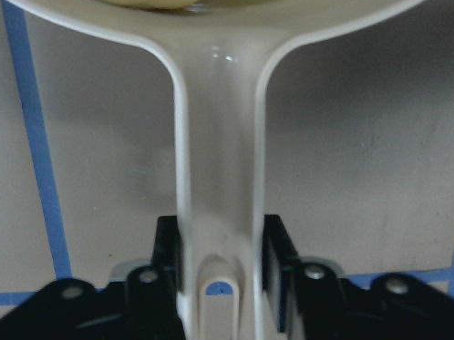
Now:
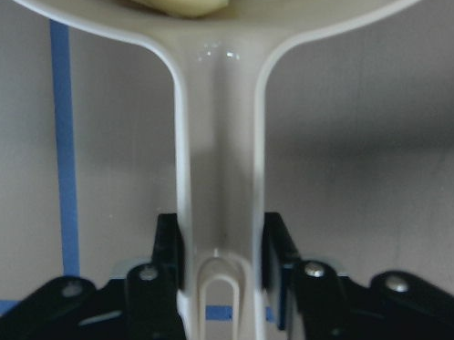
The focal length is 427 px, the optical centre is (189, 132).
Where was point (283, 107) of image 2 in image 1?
[267, 85]
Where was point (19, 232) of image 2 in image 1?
[2, 230]
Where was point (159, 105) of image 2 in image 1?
[134, 92]
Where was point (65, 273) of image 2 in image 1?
[55, 267]
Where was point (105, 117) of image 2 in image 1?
[77, 109]
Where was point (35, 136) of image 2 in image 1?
[3, 134]
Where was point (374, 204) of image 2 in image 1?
[363, 177]
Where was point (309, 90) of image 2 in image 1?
[295, 66]
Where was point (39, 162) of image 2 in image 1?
[12, 160]
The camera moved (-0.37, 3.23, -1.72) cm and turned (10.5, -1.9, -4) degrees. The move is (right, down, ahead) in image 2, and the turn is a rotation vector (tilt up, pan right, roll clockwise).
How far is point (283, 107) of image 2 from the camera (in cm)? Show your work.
In image 1: (267, 85)
Lens distortion: small
Without the rotation = (267, 85) rotated by (-10.5, 1.9, 4) degrees = (282, 169)
Parallax in y = 169 − 107 = 62 px
Pixels from centre = 169 − 132 = 37 px
Depth = (focal length × move down − pixels from centre × move ahead) / parallax = (427 × 3.23 − 37 × (-1.72)) / 62 = (1379.21 − (-63.64)) / 62 = 1442.85 / 62 = 23.3 cm
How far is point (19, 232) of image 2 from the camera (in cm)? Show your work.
In image 1: (2, 230)
Lens distortion: small
Without the rotation = (2, 230) rotated by (-10.5, 1.9, 4) degrees = (-1, 301)
Parallax in y = 301 − 232 = 69 px
Pixels from centre = 301 − 132 = 169 px
Depth = (focal length × move down − pixels from centre × move ahead) / parallax = (427 × 3.23 − 169 × (-1.72)) / 69 = (1379.21 − (-290.68)) / 69 = 1669.89 / 69 = 24.2 cm
